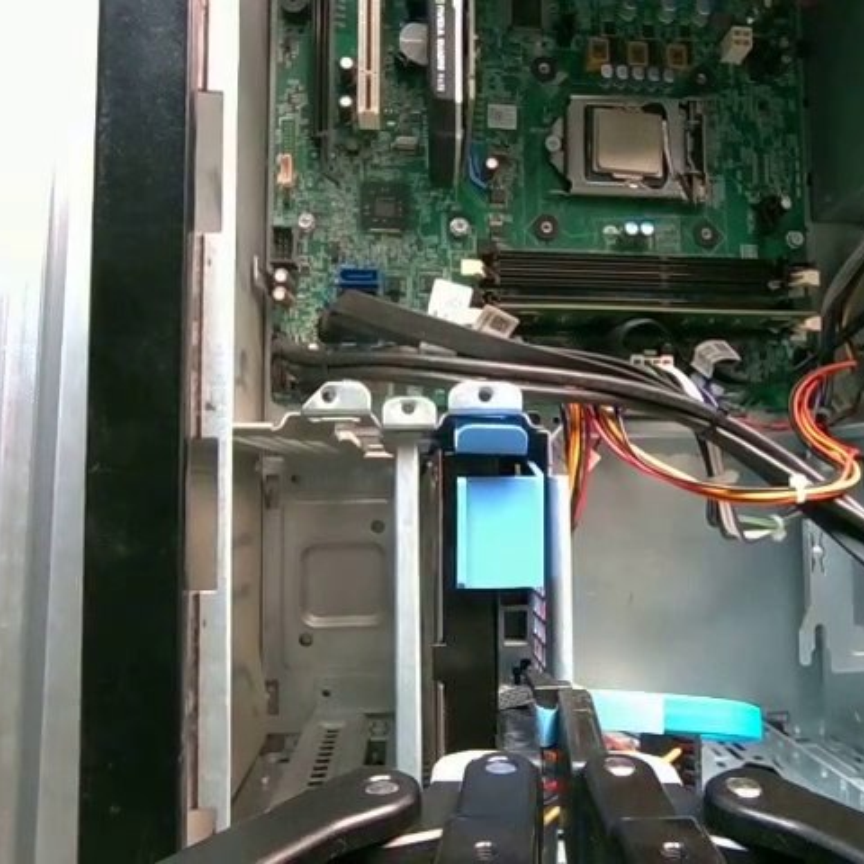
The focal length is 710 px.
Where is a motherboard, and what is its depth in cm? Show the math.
Location: (582, 161)
Endpoints: (272, 189), (803, 189)
Span in the image = 803 - 272 = 531 px
Physical span ≈ 24.4 cm
Depth = focal length * physical span / span in the image = 710 * 24.4 / 531 = 32.6 cm
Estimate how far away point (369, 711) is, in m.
0.307
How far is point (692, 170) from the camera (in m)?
0.325
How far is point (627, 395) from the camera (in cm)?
25.1
